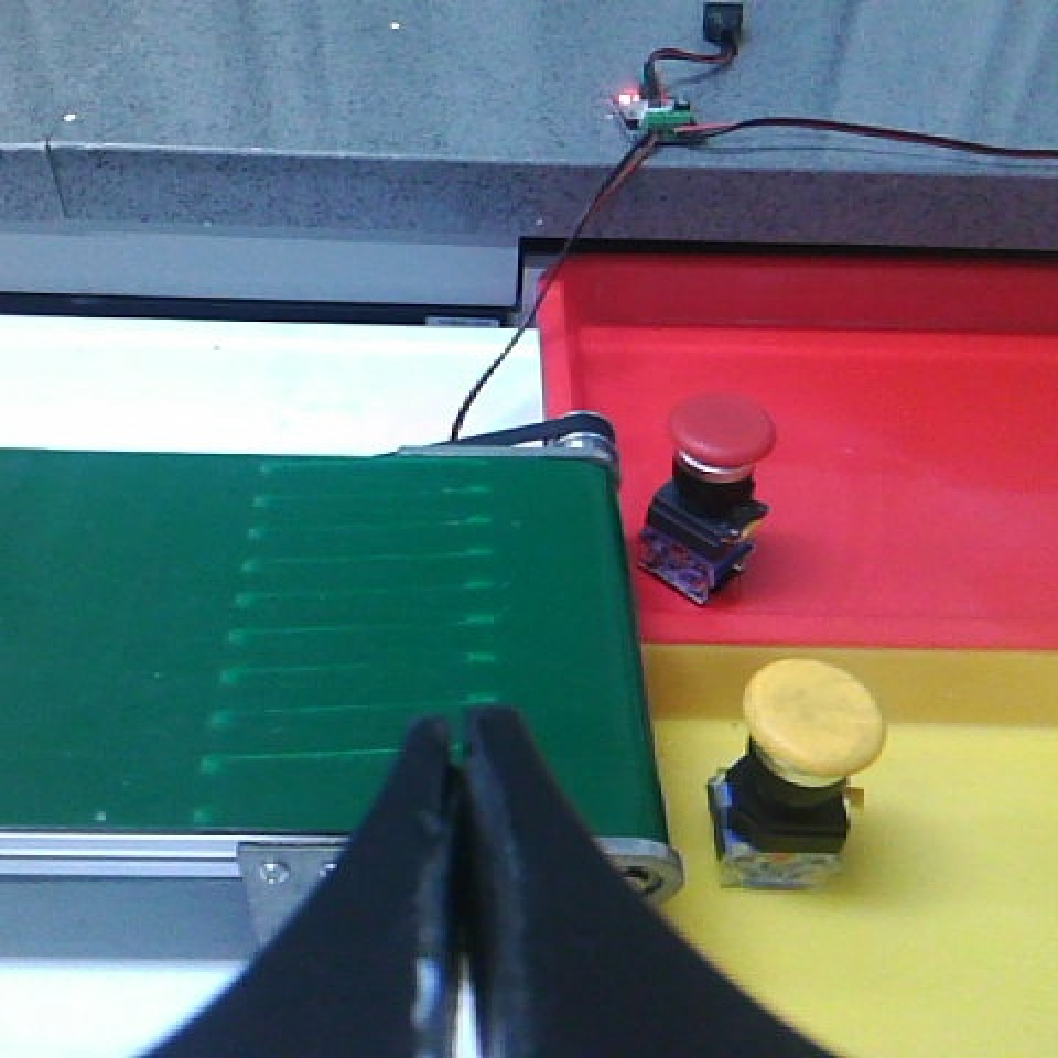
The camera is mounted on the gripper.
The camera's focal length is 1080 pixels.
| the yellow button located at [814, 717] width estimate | 3.7 cm |
